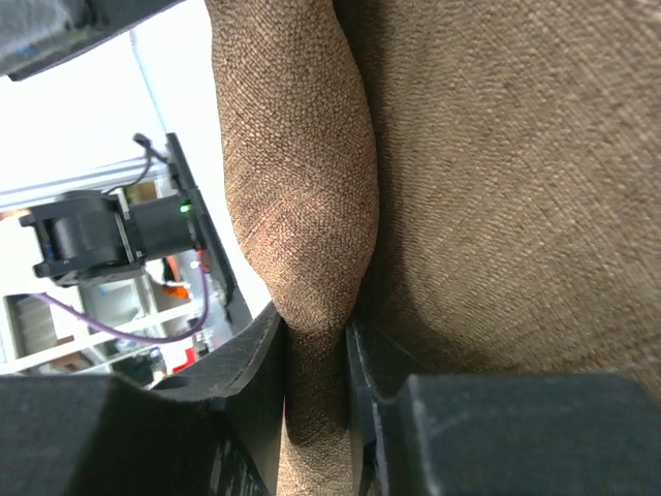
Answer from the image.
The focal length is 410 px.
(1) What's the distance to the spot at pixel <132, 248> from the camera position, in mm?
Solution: around 402 millimeters
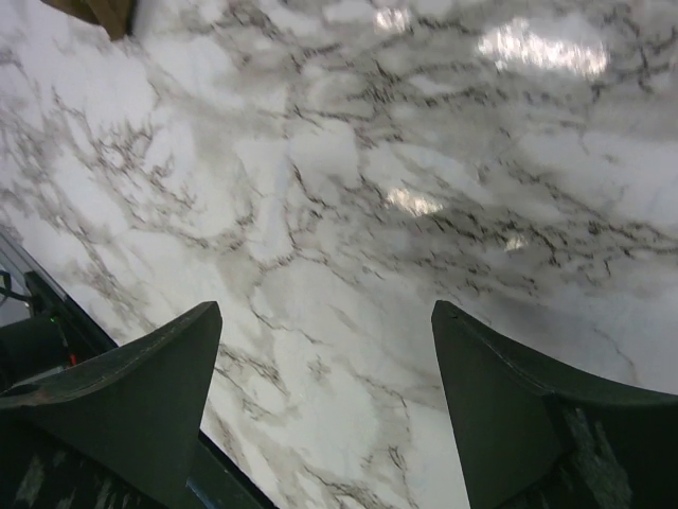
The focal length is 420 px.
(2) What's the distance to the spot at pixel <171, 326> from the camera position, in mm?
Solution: around 117 millimeters
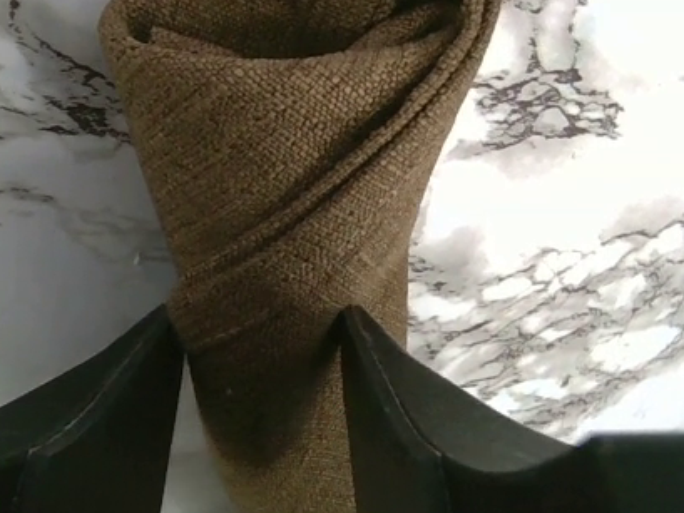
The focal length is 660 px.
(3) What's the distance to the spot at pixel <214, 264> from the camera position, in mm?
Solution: around 120 millimeters
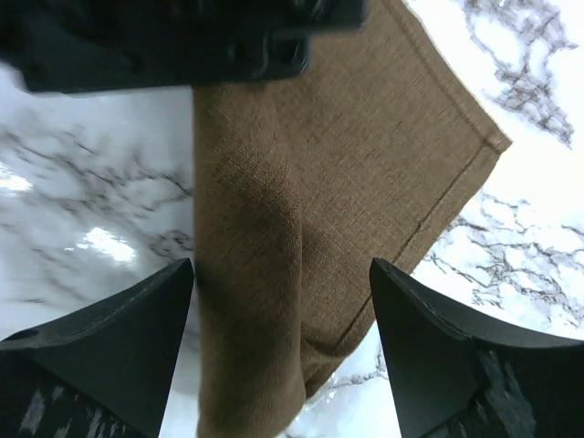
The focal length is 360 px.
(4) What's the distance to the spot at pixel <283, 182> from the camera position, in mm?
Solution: around 149 millimeters
